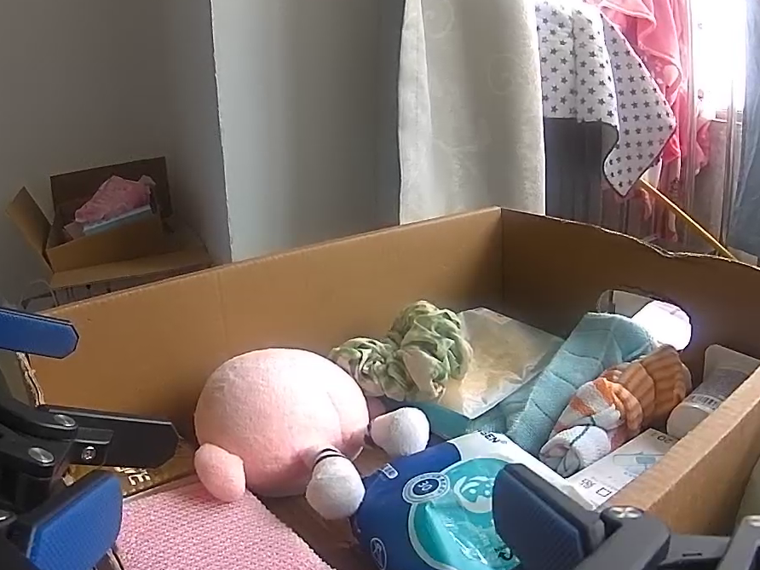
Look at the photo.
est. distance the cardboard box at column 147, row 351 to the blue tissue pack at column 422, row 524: 8 inches
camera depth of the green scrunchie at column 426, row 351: 16 inches
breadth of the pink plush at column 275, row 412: 4 inches
